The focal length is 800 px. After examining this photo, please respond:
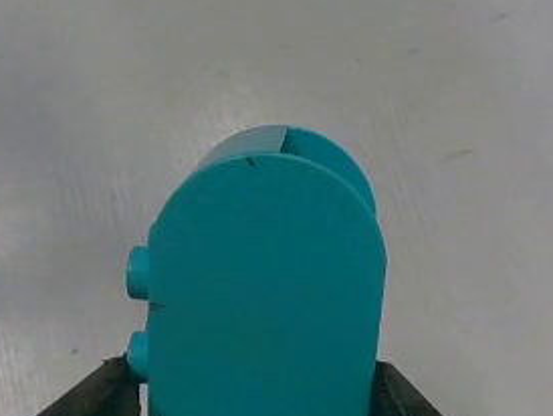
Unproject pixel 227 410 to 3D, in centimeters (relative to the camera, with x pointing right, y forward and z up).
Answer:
(-0.9, 13.5, -3.5)

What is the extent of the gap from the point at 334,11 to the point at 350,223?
0.34m

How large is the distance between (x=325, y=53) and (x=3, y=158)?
0.588 feet

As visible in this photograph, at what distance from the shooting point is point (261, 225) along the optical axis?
12.8 cm

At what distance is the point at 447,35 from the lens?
17.58 inches

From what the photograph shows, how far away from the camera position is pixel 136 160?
414mm

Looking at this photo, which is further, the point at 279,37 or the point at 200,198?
the point at 279,37

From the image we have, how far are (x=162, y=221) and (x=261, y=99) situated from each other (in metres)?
0.30

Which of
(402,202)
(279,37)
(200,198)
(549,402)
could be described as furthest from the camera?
(279,37)

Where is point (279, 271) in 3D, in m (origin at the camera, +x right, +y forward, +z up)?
(0.001, 0.129, -0.011)

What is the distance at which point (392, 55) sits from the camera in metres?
0.44

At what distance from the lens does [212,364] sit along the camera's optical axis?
13.3 centimetres

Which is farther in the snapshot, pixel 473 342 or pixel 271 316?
pixel 473 342

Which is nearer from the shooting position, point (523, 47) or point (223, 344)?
point (223, 344)

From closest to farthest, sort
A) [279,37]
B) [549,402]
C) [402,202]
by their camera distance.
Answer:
1. [549,402]
2. [402,202]
3. [279,37]

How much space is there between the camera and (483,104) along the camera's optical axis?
0.43 meters

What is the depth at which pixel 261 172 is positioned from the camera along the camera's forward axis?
0.13 meters

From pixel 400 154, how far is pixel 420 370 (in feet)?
0.37

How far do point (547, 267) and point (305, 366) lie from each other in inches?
11.99

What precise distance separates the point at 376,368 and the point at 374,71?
320 millimetres

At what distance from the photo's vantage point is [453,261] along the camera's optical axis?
40.4cm

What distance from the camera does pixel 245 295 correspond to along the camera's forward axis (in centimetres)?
13.0

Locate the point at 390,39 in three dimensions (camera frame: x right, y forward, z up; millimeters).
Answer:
(63, 444, 91)
